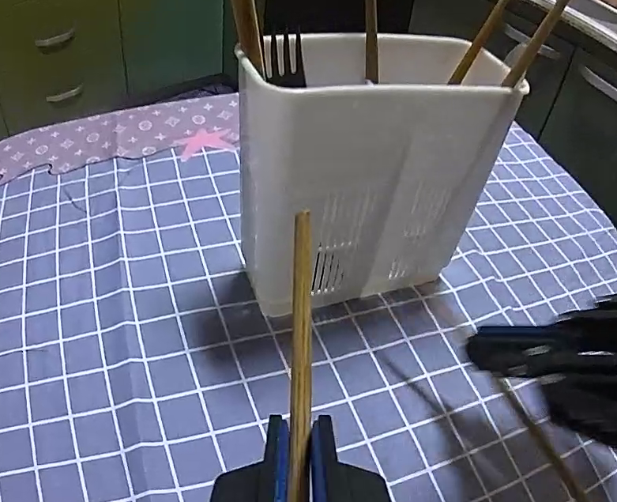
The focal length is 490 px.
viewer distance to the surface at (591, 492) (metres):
0.236
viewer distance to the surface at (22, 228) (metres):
0.342
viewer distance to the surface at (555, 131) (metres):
0.854
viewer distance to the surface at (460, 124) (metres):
0.229
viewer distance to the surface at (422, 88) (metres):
0.206
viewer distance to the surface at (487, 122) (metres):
0.235
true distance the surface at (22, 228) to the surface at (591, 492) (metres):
0.451
